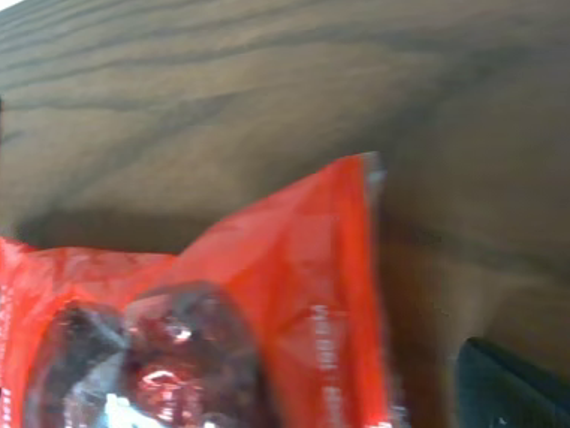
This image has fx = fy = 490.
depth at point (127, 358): 10.3 cm.
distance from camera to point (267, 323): 9.6 cm.
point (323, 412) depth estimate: 9.3 cm.
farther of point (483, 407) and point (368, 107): Point (368, 107).
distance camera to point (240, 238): 10.6 cm.
